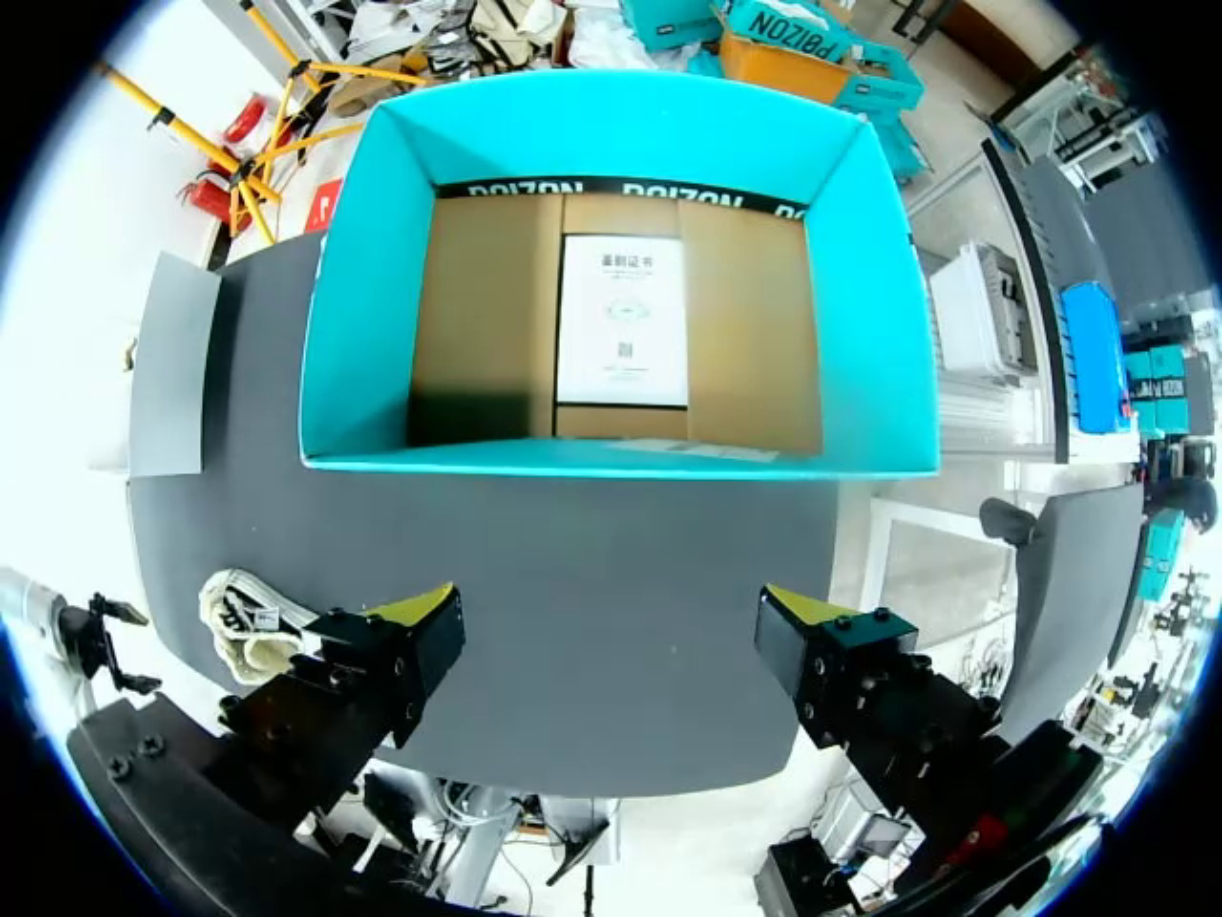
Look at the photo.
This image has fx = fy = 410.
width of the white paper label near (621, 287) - 11.2 cm
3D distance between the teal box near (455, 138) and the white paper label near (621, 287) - 21.3 cm
